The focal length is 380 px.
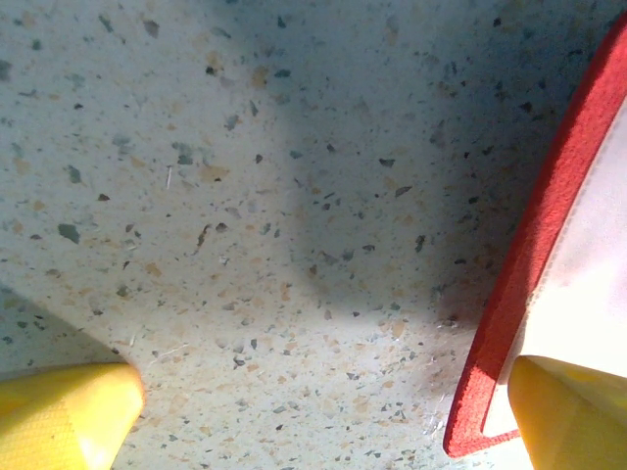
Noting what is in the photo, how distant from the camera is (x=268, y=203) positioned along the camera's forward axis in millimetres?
77

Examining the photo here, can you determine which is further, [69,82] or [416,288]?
[416,288]

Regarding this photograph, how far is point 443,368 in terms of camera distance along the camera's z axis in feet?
0.355

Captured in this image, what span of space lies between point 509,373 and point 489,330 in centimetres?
2.4

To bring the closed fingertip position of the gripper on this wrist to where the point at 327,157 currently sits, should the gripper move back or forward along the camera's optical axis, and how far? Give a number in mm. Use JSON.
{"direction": "back", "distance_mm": 18}

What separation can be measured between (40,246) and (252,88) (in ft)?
0.166

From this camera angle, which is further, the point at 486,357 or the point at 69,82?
the point at 486,357

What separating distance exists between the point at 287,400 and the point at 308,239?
0.160 ft

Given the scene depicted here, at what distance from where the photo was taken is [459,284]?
96 mm

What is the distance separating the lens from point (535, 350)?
3.81 inches

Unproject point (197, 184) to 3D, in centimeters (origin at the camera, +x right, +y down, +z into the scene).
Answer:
(-2.2, -1.0, 7.3)

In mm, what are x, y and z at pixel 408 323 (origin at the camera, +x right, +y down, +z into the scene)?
(24, 23, 98)

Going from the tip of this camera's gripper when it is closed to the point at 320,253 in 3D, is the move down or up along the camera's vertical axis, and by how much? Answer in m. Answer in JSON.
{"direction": "up", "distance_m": 0.030}

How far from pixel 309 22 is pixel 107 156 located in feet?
0.140

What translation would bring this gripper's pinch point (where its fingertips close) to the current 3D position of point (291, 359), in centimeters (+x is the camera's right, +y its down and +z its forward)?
(-0.7, -0.2, 0.4)

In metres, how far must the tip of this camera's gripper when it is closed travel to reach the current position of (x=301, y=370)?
0.007

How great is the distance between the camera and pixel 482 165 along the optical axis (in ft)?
0.269

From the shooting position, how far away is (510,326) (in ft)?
0.282

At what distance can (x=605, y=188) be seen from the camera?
0.077m

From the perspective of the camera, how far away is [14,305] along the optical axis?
7.7 cm

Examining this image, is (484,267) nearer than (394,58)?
No

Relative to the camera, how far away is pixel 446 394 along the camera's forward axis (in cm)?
11.4

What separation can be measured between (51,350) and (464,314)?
99 mm

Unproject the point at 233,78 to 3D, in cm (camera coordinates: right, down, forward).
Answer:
(-1.4, -2.7, 6.6)
